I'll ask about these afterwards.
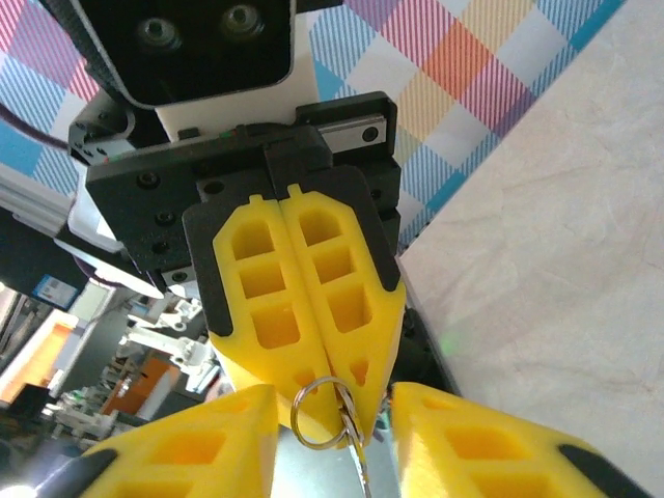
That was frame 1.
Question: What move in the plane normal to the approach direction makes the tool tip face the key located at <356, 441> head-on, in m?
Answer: right 0.005, down 0.007

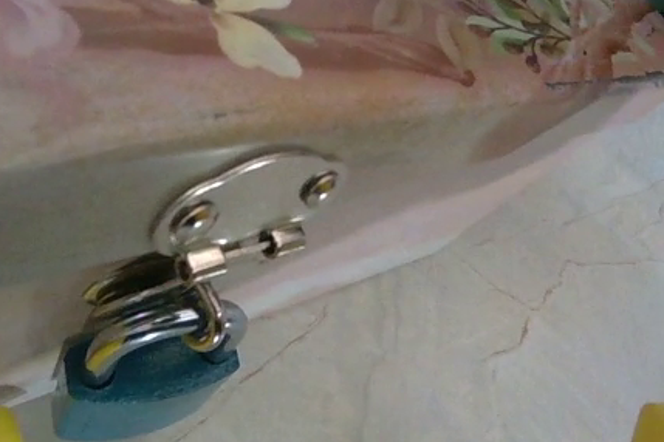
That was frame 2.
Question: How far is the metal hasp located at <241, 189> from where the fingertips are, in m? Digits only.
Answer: 0.049

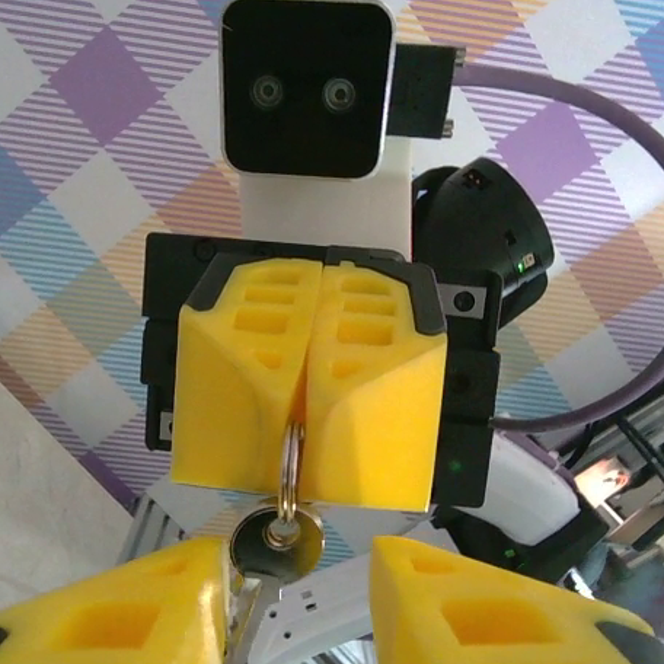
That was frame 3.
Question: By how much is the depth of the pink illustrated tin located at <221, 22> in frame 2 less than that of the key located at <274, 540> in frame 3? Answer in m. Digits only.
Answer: 0.032

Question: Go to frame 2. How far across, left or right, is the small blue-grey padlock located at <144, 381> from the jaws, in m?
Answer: left 0.026

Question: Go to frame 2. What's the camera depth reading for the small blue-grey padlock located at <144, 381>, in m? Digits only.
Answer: 0.087

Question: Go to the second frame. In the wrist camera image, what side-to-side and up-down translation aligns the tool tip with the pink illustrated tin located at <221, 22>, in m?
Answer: left 0.011, up 0.063

